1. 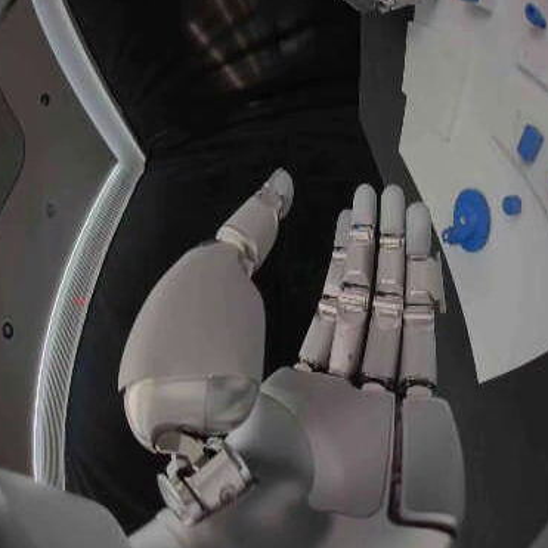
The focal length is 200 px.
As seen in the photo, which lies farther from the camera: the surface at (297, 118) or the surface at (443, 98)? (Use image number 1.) surface at (297, 118)
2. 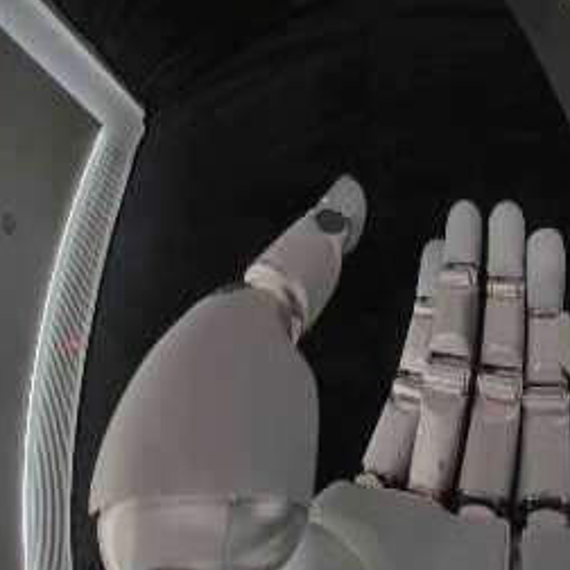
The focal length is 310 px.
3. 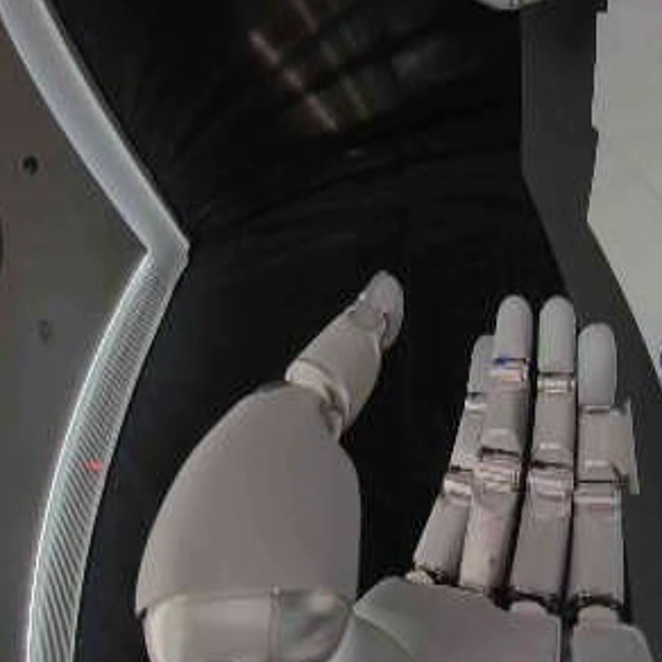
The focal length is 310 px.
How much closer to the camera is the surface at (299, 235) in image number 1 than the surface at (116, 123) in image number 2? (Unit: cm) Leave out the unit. 60.9
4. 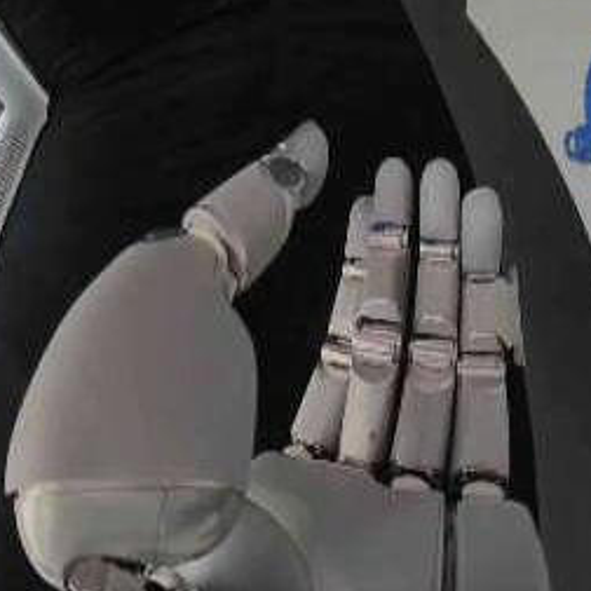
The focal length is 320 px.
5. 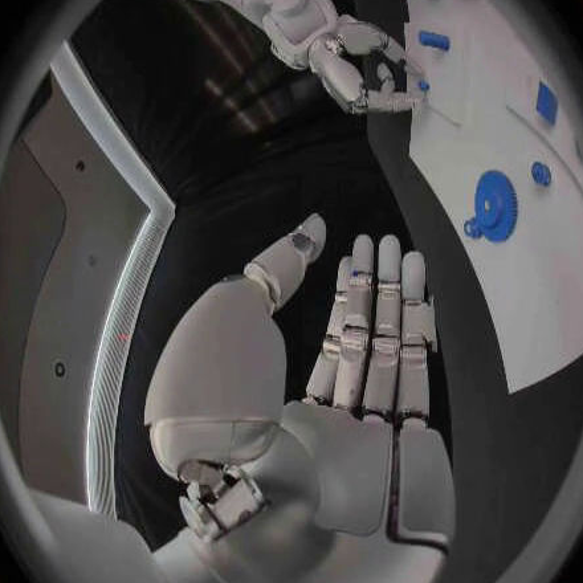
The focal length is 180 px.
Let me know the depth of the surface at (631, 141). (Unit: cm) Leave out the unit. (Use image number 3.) 17.4
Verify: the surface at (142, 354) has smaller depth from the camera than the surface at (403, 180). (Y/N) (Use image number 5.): N.
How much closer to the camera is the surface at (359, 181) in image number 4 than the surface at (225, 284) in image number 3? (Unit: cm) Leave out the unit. 63.8
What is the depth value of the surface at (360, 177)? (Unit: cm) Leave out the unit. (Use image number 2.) 75.8
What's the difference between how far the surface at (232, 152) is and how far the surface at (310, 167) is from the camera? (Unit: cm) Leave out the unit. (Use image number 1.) 19.4
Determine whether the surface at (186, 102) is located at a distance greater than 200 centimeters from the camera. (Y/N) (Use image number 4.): N.
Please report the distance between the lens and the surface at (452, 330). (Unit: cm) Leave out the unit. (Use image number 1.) 24.0
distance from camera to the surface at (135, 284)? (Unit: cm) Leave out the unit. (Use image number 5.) 114.4
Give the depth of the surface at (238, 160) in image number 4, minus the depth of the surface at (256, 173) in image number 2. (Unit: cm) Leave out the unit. -15.9
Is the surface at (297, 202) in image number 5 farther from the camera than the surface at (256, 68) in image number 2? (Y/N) N.
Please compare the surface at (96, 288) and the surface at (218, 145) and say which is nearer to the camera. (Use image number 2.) surface at (218, 145)
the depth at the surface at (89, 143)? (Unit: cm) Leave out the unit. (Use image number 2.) 132.9
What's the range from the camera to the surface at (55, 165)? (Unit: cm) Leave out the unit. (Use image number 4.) 105.9
